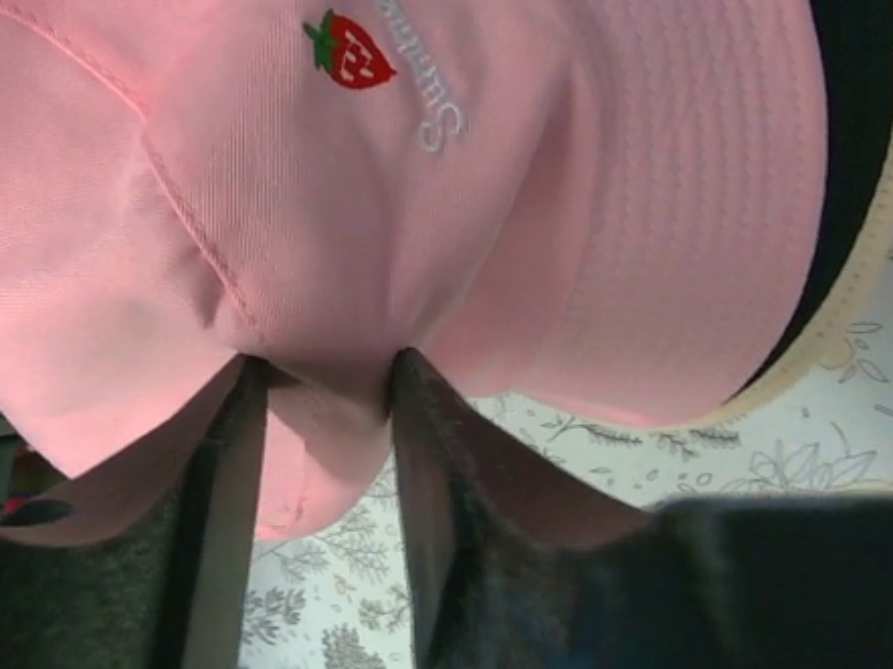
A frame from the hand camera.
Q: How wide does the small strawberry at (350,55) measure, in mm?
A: 14 mm.
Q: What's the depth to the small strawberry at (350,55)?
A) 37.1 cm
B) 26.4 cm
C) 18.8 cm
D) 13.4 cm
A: D)
